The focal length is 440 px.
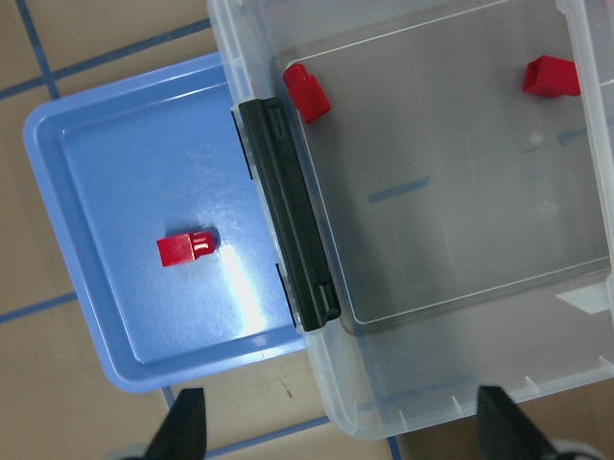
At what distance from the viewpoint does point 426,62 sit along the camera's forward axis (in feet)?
1.59

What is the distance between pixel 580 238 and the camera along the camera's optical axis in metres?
0.51

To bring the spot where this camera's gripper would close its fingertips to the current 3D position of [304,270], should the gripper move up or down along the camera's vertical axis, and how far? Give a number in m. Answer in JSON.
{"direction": "up", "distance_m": 0.027}

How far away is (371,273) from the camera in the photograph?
0.51 m

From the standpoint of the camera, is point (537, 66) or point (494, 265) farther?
point (494, 265)

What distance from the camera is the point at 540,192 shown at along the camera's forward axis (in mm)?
502

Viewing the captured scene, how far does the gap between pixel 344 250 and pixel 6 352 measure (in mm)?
416

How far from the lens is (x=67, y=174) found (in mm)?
493

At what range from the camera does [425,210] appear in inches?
19.81

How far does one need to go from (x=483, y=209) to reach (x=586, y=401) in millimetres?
270

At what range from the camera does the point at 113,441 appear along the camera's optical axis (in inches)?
21.04

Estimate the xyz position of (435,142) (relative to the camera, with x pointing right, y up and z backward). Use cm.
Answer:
(13.8, 9.7, -49.5)

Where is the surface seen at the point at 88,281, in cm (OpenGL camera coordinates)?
(-24.6, -5.7, -49.0)

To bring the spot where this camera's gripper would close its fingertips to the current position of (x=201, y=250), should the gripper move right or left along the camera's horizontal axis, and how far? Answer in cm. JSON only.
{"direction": "left", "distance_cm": 13.1}

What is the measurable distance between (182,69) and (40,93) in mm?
168

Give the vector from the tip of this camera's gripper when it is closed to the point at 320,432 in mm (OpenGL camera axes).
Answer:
(0, -187, -375)

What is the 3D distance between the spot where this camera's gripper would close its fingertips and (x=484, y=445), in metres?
0.05

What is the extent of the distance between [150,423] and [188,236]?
0.24m

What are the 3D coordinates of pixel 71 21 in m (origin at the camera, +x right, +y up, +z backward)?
(-0.260, 0.226, -0.480)

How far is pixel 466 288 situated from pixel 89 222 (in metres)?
0.44

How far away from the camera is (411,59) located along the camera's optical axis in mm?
485

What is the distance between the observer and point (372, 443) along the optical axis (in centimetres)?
53.7

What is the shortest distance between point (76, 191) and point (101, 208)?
0.107 feet
